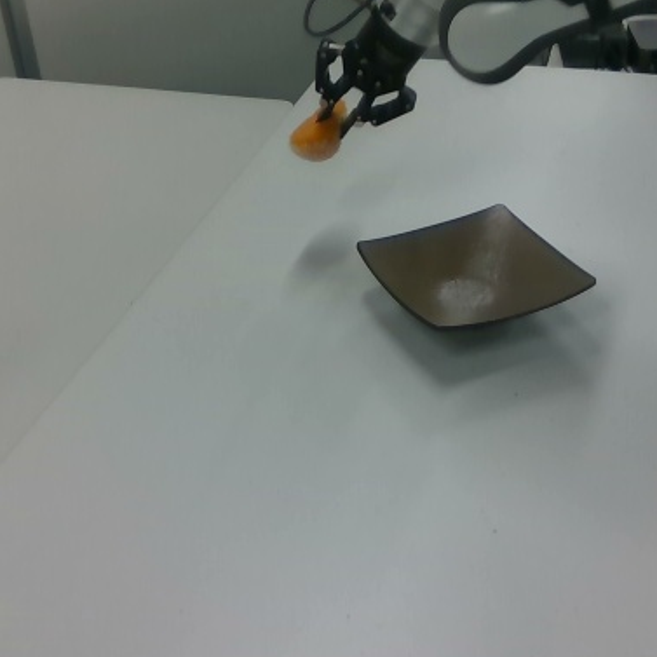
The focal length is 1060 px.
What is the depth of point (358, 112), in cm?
128.6
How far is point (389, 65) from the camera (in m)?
1.200
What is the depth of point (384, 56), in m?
1.193
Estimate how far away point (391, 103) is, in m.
1.279
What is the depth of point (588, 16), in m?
0.982
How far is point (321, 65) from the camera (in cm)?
124.8
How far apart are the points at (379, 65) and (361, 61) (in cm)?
3.8
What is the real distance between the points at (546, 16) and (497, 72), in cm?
7.3
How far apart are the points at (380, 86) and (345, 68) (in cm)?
4.6
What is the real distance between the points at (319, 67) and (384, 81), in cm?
7.8
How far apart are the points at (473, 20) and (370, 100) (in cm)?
25.8
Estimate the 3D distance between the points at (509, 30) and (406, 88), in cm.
25.6
